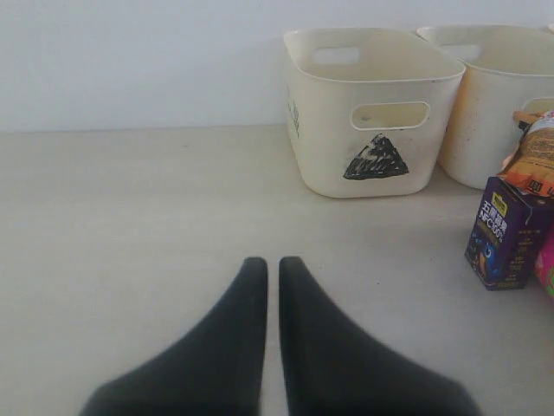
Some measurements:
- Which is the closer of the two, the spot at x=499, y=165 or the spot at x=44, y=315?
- The spot at x=44, y=315
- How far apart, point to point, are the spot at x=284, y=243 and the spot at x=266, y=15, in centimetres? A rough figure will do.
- 35 centimeters
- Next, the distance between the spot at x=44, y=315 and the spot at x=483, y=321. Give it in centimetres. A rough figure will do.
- 36 centimeters
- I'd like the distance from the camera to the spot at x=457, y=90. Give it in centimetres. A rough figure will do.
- 45 centimeters
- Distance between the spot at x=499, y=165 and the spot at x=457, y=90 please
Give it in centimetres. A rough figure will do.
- 11 centimeters
